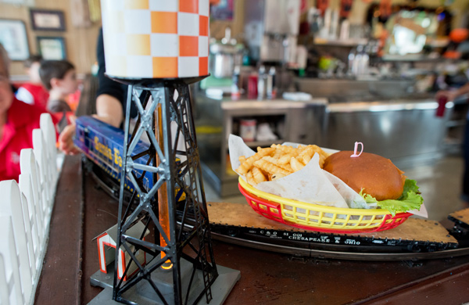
what is distance between the hamburger at (375, 181) and the red plastic basket at (320, 213)
(1) 80 mm (2) 155 mm (3) 21 mm (4) 41 mm
Answer: 1
How far away from the viewer does the red plastic basket at (320, 213) sit?
(1) 463 mm (2) 762 mm
Answer: 1
Out of the white parchment paper at (306, 181) and the metal pot at (224, 56), which is closer in?
(1) the metal pot (2) the white parchment paper
Answer: 2
Can the hand, opened 40 mm, get around the blue model train at (112, 151)?
(1) No (2) Yes
Answer: 1
